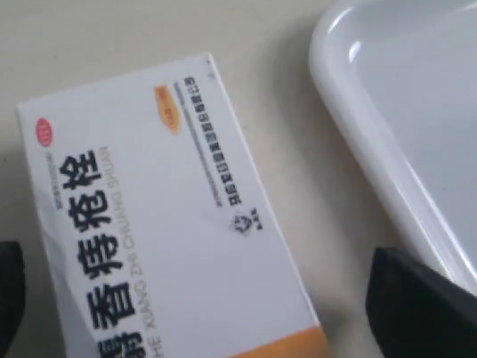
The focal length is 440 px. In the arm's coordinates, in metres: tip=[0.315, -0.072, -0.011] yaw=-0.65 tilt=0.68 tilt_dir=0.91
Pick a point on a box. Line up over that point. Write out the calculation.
Box: at (107, 152)
Going straight down, the gripper lands at: (203, 276)
Error right in the picture: about -0.024 m
Error up in the picture: about 0.027 m
Picture right, in the arm's axes = (cos(yaw), sin(yaw)) = (cos(-0.65), sin(-0.65)) = (0.796, -0.605)
Picture up, in the arm's axes = (-sin(yaw), cos(yaw)) = (0.605, 0.796)
Move = error right * picture right + error up * picture up = -0.024 * (0.796, -0.605) + 0.027 * (0.605, 0.796) = (-0.003, 0.036) m
Target = tip + move = (0.315, -0.072) + (-0.003, 0.036) = (0.312, -0.036) m
Length of the move = sqrt((-0.003)^2 + 0.036^2) = 0.036 m
Already lined up (within 0.02 m)? 0.036 >= 0.02, so no
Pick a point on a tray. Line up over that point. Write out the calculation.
Tray: at (398, 47)
Going straight down, the gripper lands at: (203, 276)
Error right in the picture: about 0.072 m
Error up in the picture: about 0.084 m
Picture right, in the arm's axes = (cos(yaw), sin(yaw)) = (cos(-0.65), sin(-0.65)) = (0.796, -0.605)
Picture up, in the arm's axes = (-sin(yaw), cos(yaw)) = (0.605, 0.796)
Move = error right * picture right + error up * picture up = 0.072 * (0.796, -0.605) + 0.084 * (0.605, 0.796) = (0.108, 0.023) m
Target = tip + move = (0.315, -0.072) + (0.108, 0.023) = (0.423, -0.049) m
Length of the move = sqrt(0.108^2 + 0.023^2) = 0.110 m
Already lined up (within 0.02 m)? 0.110 >= 0.02, so no
